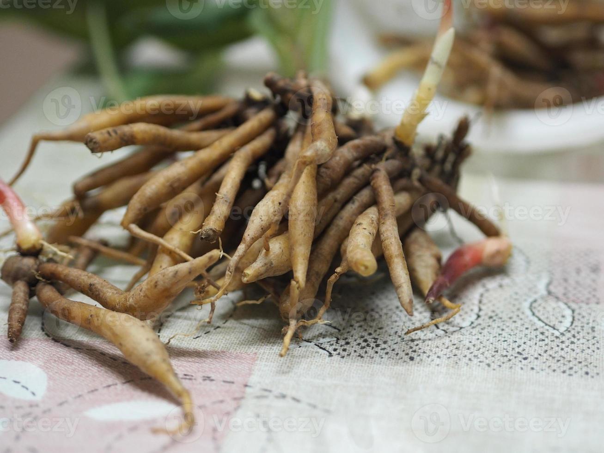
the pink root stub at (469,261) end-to-end length = 4 centimeters.
camera-to-pale yellow root at (302,222) distance = 30 centimeters.
the pink root stub at (469,261) camera range = 34 centimeters.
